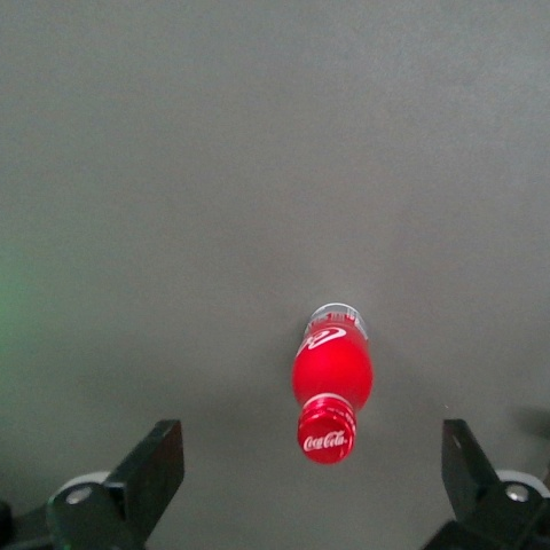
[INFO] tool-frame planar end effector move to the cap at pixel <325, 429>: Right by 0.5 cm, down by 2.2 cm.
[INFO] fingertips to the cap at pixel <325, 429> along approach axis: 4.2 cm.
[INFO] the bottle at pixel <334, 371> depth value: 24.5 cm.
